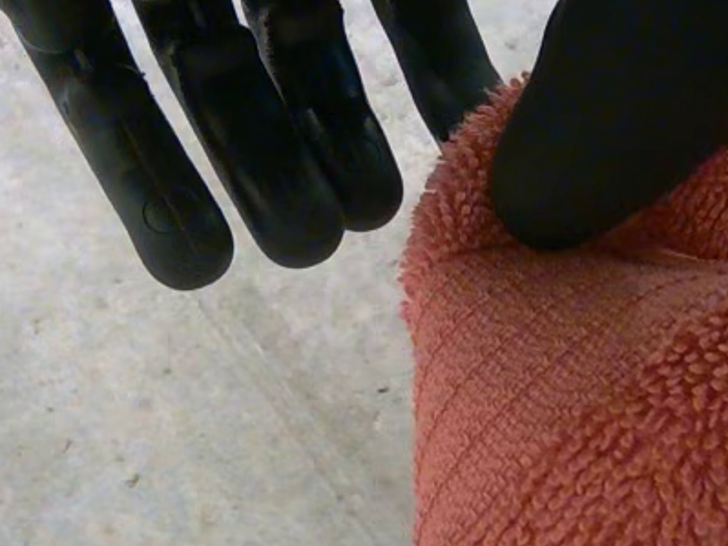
pixel (347, 477) depth (from camera)	0.605 meters
pixel (55, 441) depth (from camera)	0.573 meters
pixel (50, 342) depth (from camera)	0.603 meters
pixel (66, 477) depth (from camera)	0.564 meters
pixel (24, 388) depth (from camera)	0.585 meters
pixel (214, 523) depth (from camera)	0.571 meters
camera-to-pixel (68, 214) distance	0.650 meters
